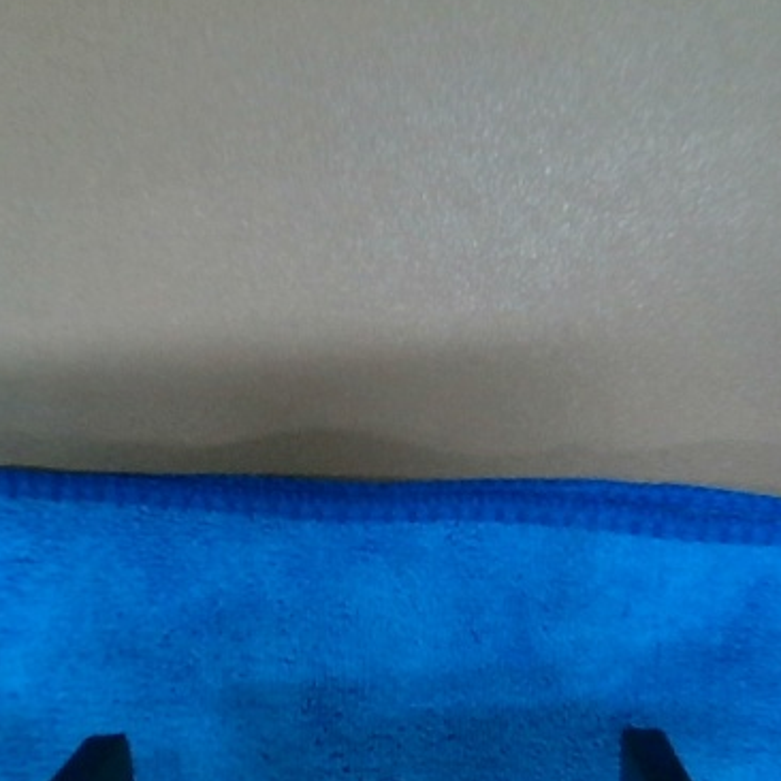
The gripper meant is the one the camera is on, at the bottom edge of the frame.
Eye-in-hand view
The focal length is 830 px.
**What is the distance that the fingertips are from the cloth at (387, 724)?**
Approximately 5 millimetres.

